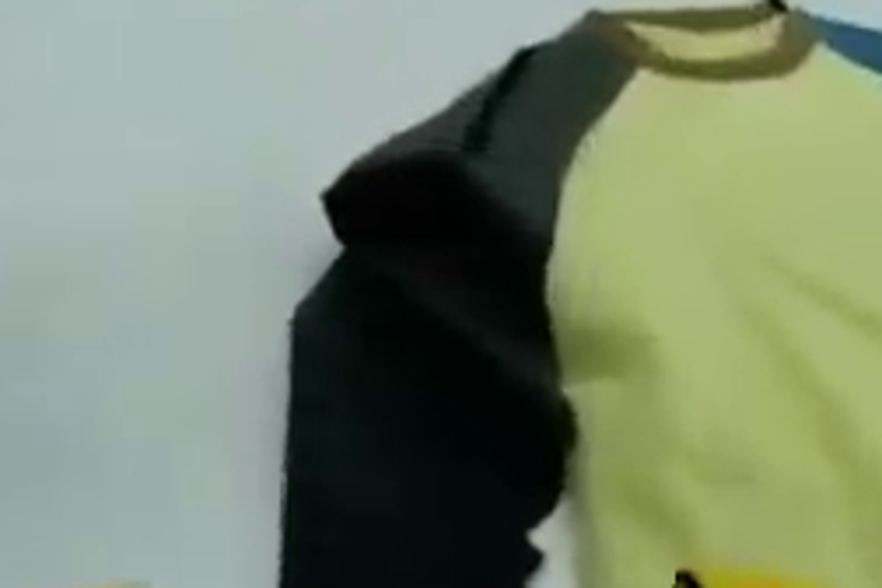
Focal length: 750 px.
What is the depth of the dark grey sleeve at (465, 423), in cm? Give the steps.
Real size: about 7.8 cm
Endpoints: (292, 398), (569, 439)
Size in pixels = sqrt((569 - 292)^2 + (439 - 398)^2) = 280 px
Depth = focal length * real size / size in pixels = 750 * 7.8 / 280 = 20.9 cm
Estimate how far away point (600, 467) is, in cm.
18.8
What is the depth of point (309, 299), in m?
0.234
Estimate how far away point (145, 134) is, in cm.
30.9
